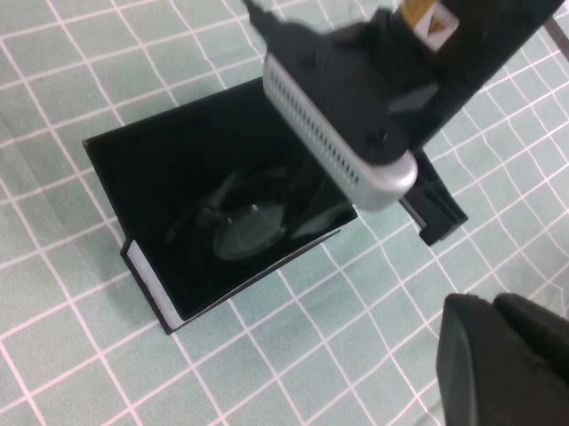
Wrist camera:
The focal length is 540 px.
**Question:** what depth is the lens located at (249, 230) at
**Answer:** About 36.6 centimeters

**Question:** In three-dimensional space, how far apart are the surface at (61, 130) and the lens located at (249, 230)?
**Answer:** About 15.9 centimeters

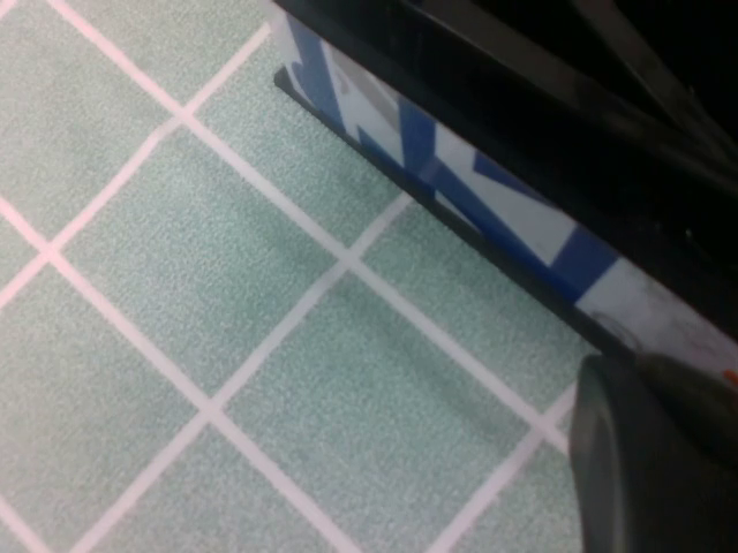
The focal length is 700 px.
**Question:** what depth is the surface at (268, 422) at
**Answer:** About 14.7 centimeters

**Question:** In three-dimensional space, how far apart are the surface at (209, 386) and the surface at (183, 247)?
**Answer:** About 3.3 centimeters

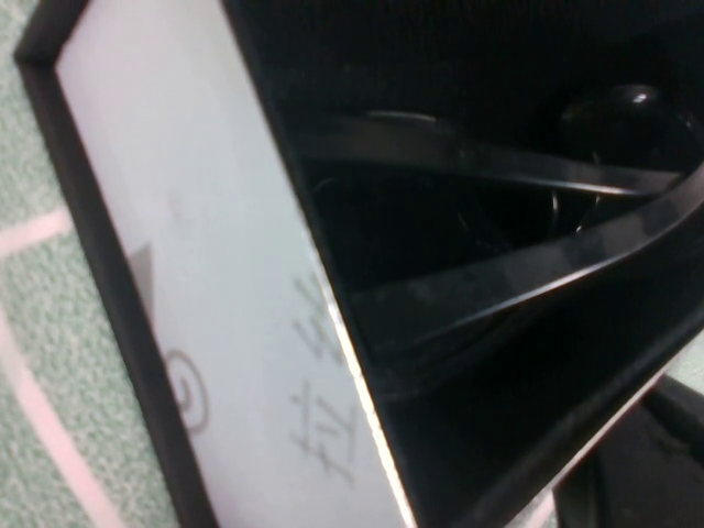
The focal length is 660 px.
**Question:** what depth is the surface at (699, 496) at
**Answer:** About 6.9 centimeters

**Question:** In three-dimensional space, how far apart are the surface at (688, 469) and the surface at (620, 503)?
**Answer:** About 1.4 centimeters

